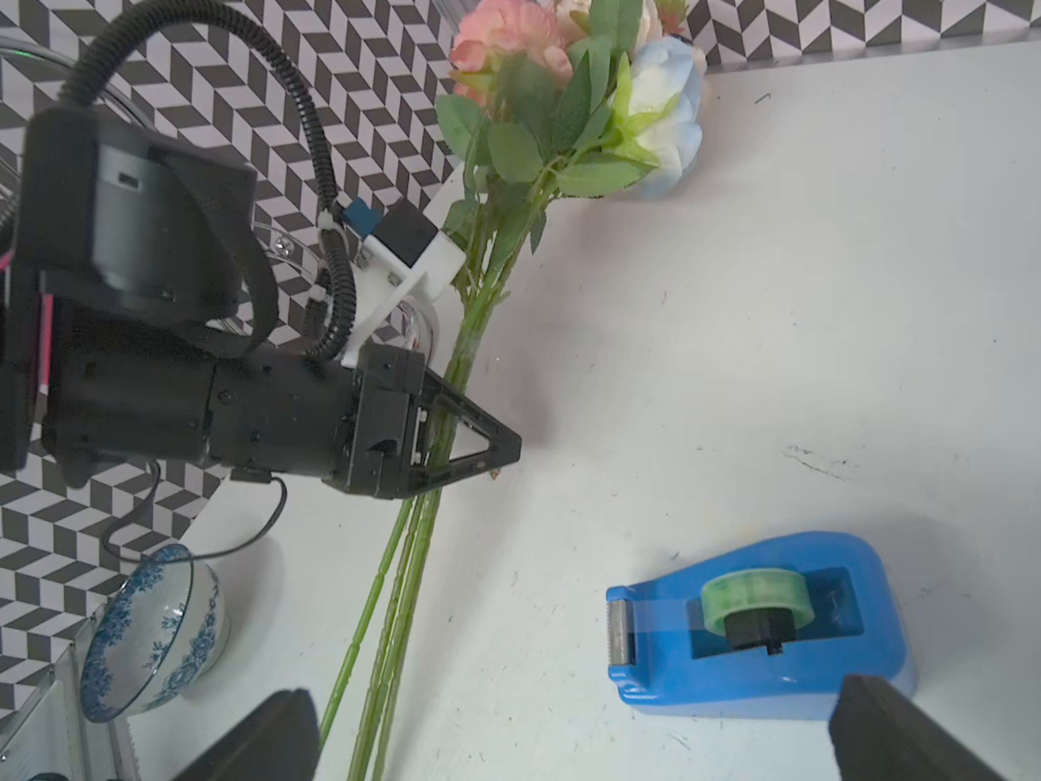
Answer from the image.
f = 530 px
Along its longest axis, how long is the blue plastic tape dispenser? Approx. 11.0 cm.
